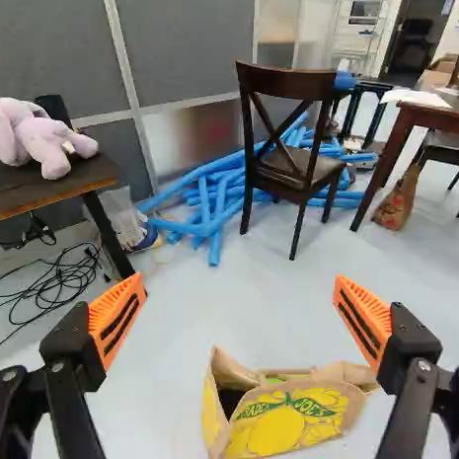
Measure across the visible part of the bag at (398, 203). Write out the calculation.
Actual span: about 44.2 cm
Endpoints: (383, 226), (420, 172)
Span in pixels = sqrt((420 - 383)^2 + (226 - 172)^2) = 65 px
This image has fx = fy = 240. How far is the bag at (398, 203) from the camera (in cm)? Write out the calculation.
Distance = focal length * actual span / span in pixels = 240 * 44.2 / 65 = 163.2 cm
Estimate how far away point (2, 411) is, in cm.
8.5
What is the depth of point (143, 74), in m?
1.226
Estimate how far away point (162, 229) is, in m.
1.467
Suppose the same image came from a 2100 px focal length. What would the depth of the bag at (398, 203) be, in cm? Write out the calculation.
Distance = focal length * actual span / span in pixels = 2100 * 44.2 / 65 = 1428.0 cm
